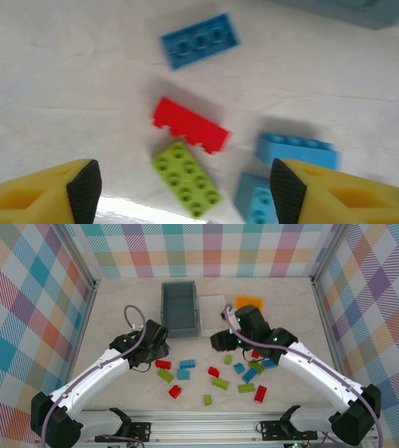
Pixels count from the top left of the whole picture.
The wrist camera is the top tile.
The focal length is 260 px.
Distance from the claw tips to the red lego near 190,126 is estimated at 117 millimeters.
